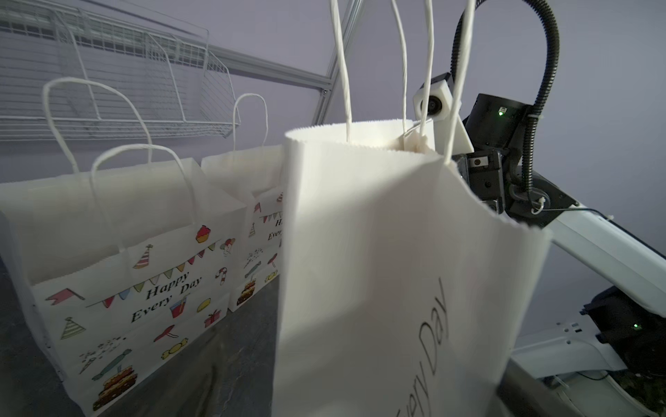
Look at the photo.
Is it pixel <104, 392> or pixel <486, 49> that's closer to the camera?
Answer:
pixel <104, 392>
Does pixel <137, 310> sit beyond the 20 cm mark from the camera?
Answer:
yes
how far apart pixel <104, 392> and pixel <486, 49>
Give it in centimetres. Number only.
Answer:
93.9
What's the camera's distance to pixel <178, 250> (centimetres)? Number only.
Answer:
28.7
How far away from the viewer does pixel <597, 149> sit (centimetres)? Number only.
Answer:
50.3
Along the viewing direction, how far away is pixel <129, 305> (centimetres)? Number only.
Answer:
26.7
how far is pixel <178, 250> from pixel <58, 217> in real life
Give it in centimetres. Number only.
Answer:
15.6
From where this photo was taken, how far away is pixel <58, 217> (centimetres)? Number only.
Answer:
29.0
